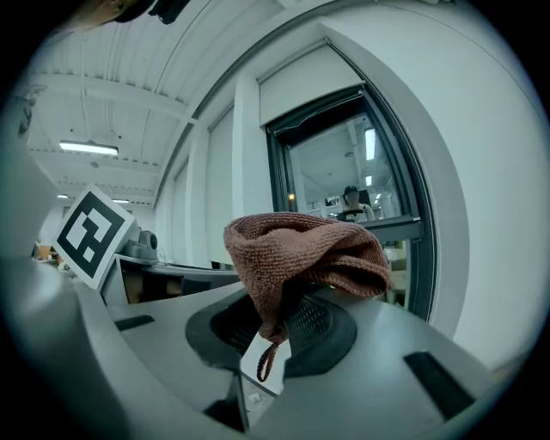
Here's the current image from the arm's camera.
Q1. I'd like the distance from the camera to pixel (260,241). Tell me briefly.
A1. Depth: 71 mm.

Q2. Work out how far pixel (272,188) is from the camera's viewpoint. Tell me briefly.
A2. 822 mm.

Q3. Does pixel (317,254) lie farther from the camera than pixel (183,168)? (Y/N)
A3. N

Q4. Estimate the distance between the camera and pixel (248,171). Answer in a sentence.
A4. The depth is 671 mm.

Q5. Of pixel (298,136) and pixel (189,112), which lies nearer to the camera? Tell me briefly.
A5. Pixel (298,136), by the look of it.

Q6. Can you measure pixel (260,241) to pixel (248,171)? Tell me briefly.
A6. Somewhere around 670 mm.

